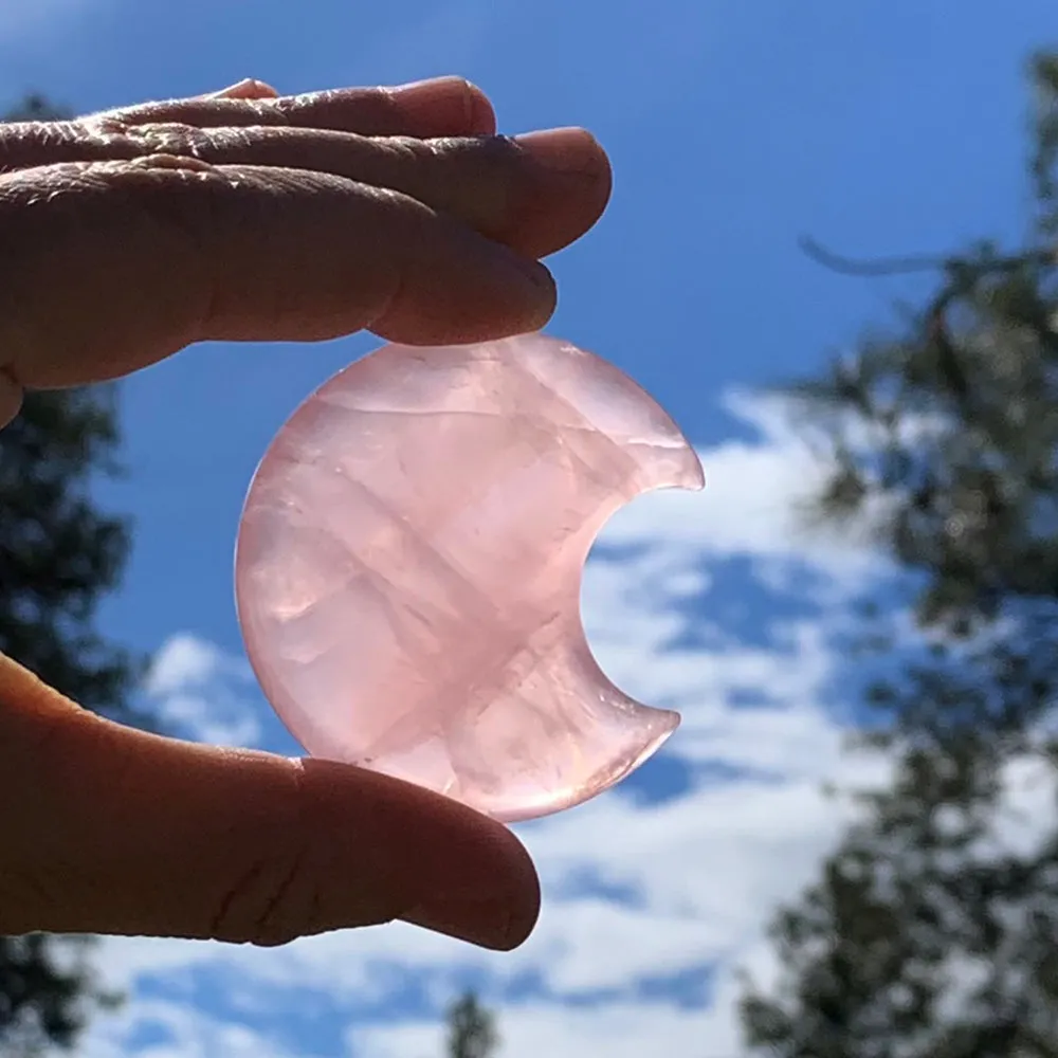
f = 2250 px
depth of the point at (283, 812)	9.2 inches
the crescent moon shape depth value	10.0 inches
the point at (489, 773) distance to camera	9.9 inches
sensor-to-point at (481, 678) distance	10.0 inches
Euclidean distance the point at (283, 812) to the crescent moon shape at pixel (455, 567)	1.4 inches
